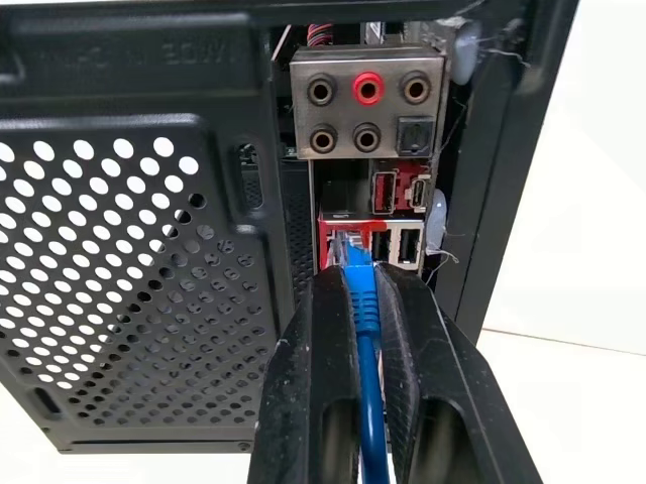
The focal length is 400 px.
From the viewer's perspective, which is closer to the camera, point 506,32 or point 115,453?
point 506,32

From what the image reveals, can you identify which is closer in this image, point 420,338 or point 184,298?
point 420,338

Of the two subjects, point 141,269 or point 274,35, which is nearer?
point 274,35

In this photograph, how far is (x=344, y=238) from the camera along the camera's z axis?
0.117 m

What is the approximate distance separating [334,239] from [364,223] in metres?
0.010

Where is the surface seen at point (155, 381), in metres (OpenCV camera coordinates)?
(-0.064, 0.056, 0.158)

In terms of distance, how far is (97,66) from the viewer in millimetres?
89

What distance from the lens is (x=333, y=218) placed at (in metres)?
0.117

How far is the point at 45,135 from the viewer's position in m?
0.098

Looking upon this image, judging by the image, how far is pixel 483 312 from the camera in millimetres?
135

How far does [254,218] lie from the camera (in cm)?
11.5

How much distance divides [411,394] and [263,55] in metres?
0.076

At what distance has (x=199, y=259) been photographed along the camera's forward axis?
12.2 centimetres

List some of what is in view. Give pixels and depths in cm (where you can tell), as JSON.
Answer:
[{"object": "thin blue ethernet cable", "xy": [359, 293]}, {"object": "perforated black computer tower", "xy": [130, 252], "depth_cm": 12.0}]

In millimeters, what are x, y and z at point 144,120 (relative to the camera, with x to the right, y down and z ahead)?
(-42, -30, 97)

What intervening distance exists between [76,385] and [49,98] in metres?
0.118

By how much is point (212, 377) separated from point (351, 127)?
0.367 feet

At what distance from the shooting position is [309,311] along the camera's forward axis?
2.89 inches
